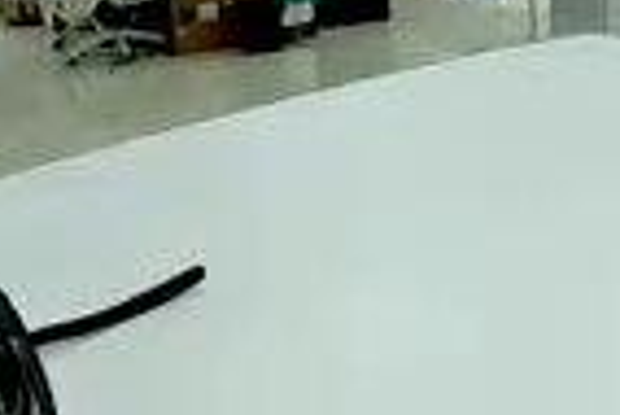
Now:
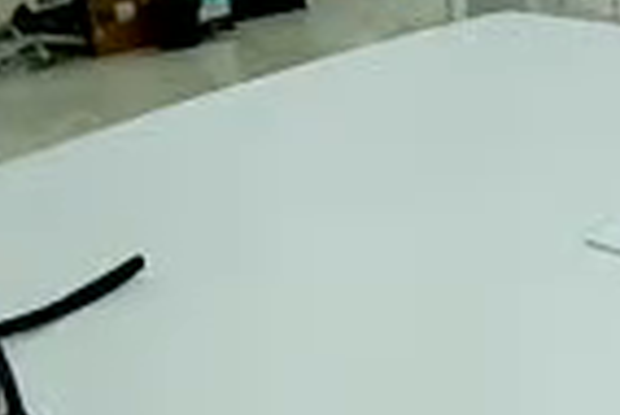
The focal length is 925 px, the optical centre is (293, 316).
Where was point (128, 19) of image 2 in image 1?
[211, 20]
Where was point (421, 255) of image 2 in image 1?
[495, 284]
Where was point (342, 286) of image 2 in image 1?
[411, 311]
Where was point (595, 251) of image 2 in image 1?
out of view
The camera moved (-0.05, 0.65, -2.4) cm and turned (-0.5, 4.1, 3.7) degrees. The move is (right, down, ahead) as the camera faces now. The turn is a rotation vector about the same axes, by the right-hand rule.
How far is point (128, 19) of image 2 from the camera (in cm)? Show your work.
Same point in image 1: (211, 20)
Lens distortion: too large to triangulate
Estimated depth ≈ 474.7 cm
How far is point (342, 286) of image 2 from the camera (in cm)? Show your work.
Same point in image 1: (411, 311)
Lens distortion: small
Without the rotation = (411, 311) rotated by (0.5, -4.1, -3.7) degrees = (343, 298)
Disparity in y = 298 - 286 = 12 px
Pixels from centre = 298 - 316 = -18 px
Depth = (focal length × move down - pixels from centre × move ahead) / disparity = (925 × 0.65 - (-18) × (-2.4)) / 12 = (601.25 - 43.2) / 12 = 558.05 / 12 = 46.5 cm
